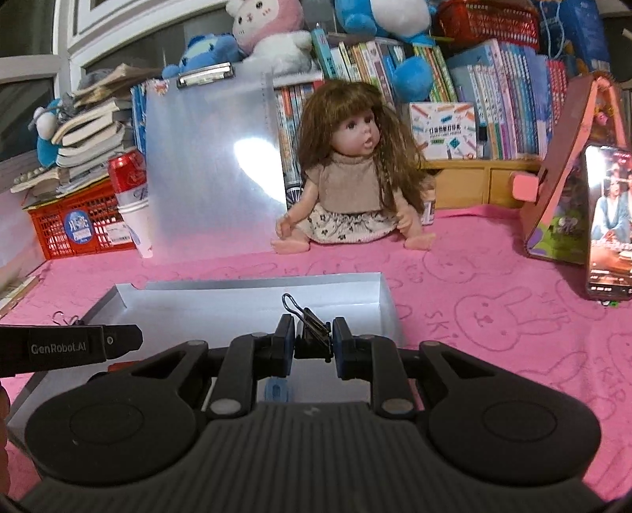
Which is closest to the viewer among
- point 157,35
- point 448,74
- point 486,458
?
point 486,458

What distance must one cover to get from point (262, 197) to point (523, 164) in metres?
0.456

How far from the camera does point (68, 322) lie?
284 mm

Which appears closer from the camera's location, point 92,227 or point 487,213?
point 487,213

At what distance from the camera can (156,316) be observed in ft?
0.911

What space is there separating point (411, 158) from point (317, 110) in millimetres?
145

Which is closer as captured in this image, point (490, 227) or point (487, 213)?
point (490, 227)

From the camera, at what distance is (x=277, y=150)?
0.425 m

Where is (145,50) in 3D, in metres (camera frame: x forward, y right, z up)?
(0.556, -0.447, 0.539)

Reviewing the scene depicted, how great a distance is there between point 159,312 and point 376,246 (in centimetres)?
27.8

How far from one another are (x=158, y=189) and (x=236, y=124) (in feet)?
0.524

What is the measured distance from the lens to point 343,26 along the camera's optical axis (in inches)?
16.11

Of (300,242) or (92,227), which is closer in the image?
(300,242)

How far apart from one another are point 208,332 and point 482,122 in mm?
512

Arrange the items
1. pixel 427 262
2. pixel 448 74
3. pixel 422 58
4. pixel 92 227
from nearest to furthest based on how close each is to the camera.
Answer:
pixel 427 262 → pixel 422 58 → pixel 448 74 → pixel 92 227

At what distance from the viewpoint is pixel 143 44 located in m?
0.546

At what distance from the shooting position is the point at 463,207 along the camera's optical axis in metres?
0.453

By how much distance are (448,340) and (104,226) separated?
603 mm

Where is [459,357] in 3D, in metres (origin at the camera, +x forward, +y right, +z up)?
(0.076, 0.043, -0.031)

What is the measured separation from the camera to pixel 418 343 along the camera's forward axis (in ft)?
0.721

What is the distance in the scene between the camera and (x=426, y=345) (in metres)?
0.086

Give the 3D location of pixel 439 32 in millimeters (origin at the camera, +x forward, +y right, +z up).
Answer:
(441, 263, 452)

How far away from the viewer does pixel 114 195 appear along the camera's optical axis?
0.464 metres
